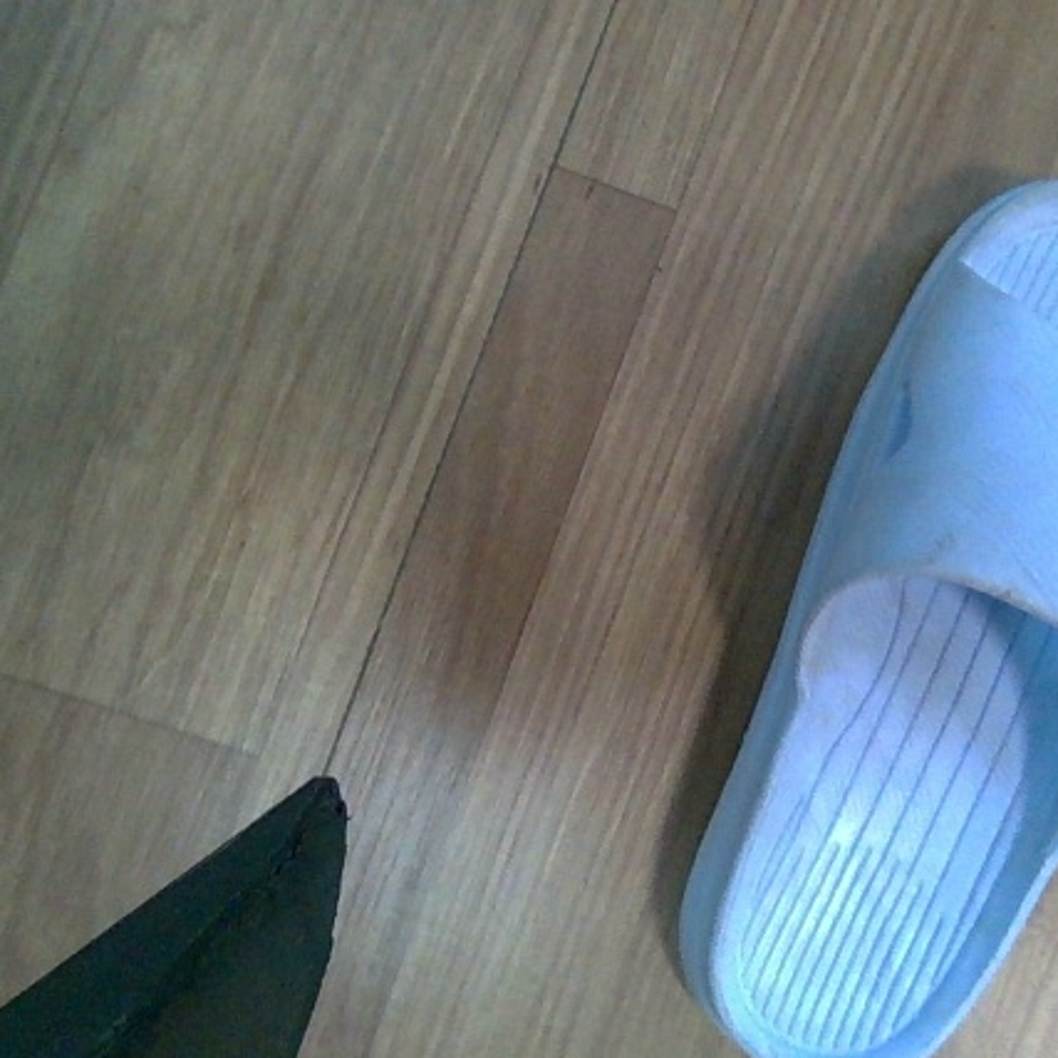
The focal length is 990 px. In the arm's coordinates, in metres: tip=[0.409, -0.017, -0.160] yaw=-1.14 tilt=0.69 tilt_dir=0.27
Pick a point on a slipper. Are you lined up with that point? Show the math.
Slipper: at (972, 633)
Where the gripper would land, going straight down: (615, 769)
Error right in the image: about 0.091 m
Error up in the image: about 0.037 m
Image right, in the arm's axes = (cos(yaw), sin(yaw)) = (cos(-1.14), sin(-1.14)) = (0.418, -0.909)
Image up, in the arm's axes = (-sin(yaw), cos(yaw)) = (0.909, 0.418)
Move = error right * image right + error up * image up = 0.091 * (0.418, -0.909) + 0.037 * (0.909, 0.418) = (0.072, -0.067) m
Goal = tip + move = (0.409, -0.017) + (0.072, -0.067) = (0.481, -0.084) m
Length of the move = sqrt(0.072^2 + (-0.067)^2) = 0.098 m
Lined up (within 0.02 m)? 0.098 >= 0.02, so no
